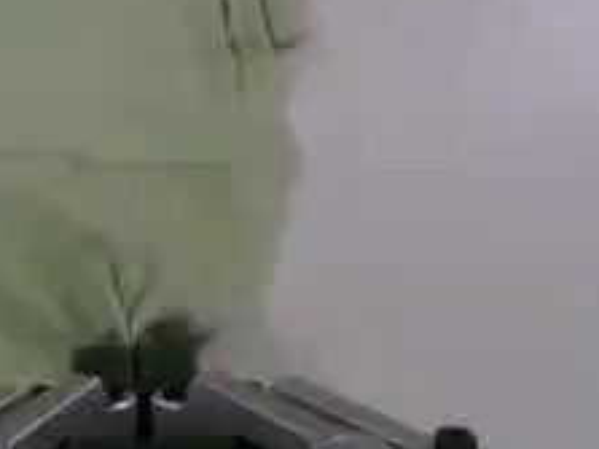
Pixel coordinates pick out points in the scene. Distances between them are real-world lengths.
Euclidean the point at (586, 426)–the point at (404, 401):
48mm
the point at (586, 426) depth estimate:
265mm
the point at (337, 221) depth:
317mm
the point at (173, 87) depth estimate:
370mm
